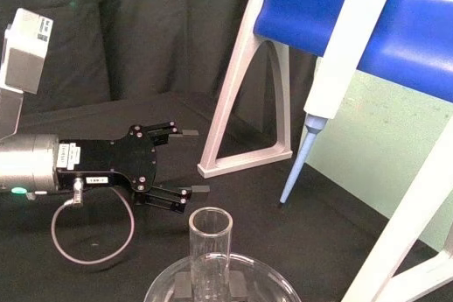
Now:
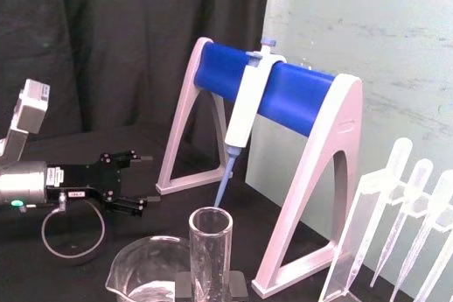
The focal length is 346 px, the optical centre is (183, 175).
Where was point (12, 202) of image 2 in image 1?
[13, 190]
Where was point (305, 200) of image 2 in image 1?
[440, 201]
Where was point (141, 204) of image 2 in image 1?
[183, 196]
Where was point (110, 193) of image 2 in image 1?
[142, 179]
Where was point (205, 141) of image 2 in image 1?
[251, 112]
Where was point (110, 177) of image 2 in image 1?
[142, 157]
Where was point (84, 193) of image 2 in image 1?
[107, 179]
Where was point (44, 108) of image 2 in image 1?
[41, 54]
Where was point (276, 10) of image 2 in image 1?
out of view
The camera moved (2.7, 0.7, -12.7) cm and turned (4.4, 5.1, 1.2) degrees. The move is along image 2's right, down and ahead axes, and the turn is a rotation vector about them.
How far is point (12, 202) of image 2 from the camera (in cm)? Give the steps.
In image 1: (13, 190)
Lens distortion: small
Corrected for the turn = (13, 190) rotated by (-4.4, -5.1, -1.2) degrees = (-28, 222)
Parallax in x = -28 − 12 = -40 px
Pixels from centre = -28 − 183 = -211 px
Depth = (focal length × move right − pixels from centre × move ahead) / parallax = (346 × 2.7 − (-211) × (-12.7)) / (-40) = (934.2 − 2679.7) / (-40) = -1745.5 / (-40) = 43.6 cm
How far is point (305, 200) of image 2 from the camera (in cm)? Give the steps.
In image 1: (440, 201)
Lens distortion: small
Corrected for the turn = (440, 201) rotated by (-4.4, -5.1, -1.2) degrees = (398, 221)
Parallax in x = 398 − 305 = 93 px
Pixels from centre = 398 − 183 = 215 px
Depth = (focal length × move right − pixels from centre × move ahead) / parallax = (346 × 2.7 − 215 × (-12.7)) / 93 = (934.2 − (-2730.5)) / 93 = 3664.7 / 93 = 39.4 cm
